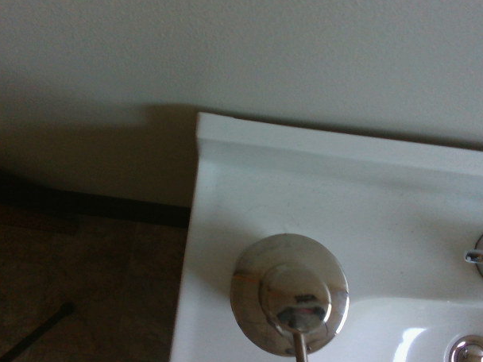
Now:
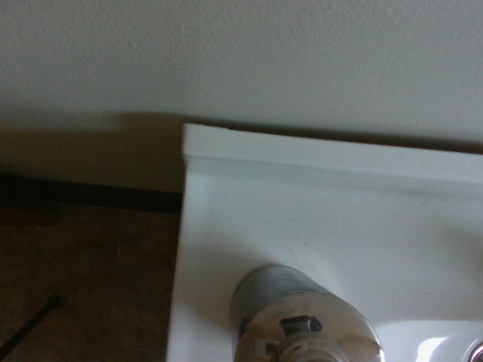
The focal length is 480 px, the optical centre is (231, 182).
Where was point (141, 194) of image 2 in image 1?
[155, 208]
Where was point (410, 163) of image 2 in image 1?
[386, 152]
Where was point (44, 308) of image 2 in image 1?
[58, 313]
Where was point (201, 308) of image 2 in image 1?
[204, 275]
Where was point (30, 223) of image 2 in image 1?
[50, 229]
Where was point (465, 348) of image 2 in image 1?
[446, 342]
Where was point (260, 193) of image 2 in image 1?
[260, 179]
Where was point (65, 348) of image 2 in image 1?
[74, 355]
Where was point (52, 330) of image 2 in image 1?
[63, 336]
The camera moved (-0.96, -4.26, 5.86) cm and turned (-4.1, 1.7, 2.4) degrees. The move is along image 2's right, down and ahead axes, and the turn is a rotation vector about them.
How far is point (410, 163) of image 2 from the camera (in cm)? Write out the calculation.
Same point in image 1: (386, 152)
Lens distortion: small
With the camera's turn undone = (386, 152) rotated by (4.1, -1.7, -2.4) degrees = (369, 112)
Disparity in y = 112 - 163 = -51 px
Pixels from centre = 112 - 182 = -70 px
Depth = (focal length * move down - pixels from centre * move ahead) / disparity = (480 * (-4.26) - (-70) * 5.86) / (-51) = (-2044.8 - (-410.2)) / (-51) = -1634.6 / (-51) = 32.1 cm
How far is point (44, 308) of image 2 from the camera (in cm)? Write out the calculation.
Same point in image 1: (58, 313)
Lens distortion: small
With the camera's turn undone = (58, 313) rotated by (4.1, -1.7, -2.4) degrees = (50, 285)
Disparity in y = 285 - 308 = -23 px
Pixels from centre = 285 - 182 = 103 px
Depth = (focal length * move down - pixels from centre * move ahead) / disparity = (480 * (-4.26) - 103 * 5.86) / (-23) = (-2044.8 - 603.58) / (-23) = -2648.38 / (-23) = 115.1 cm
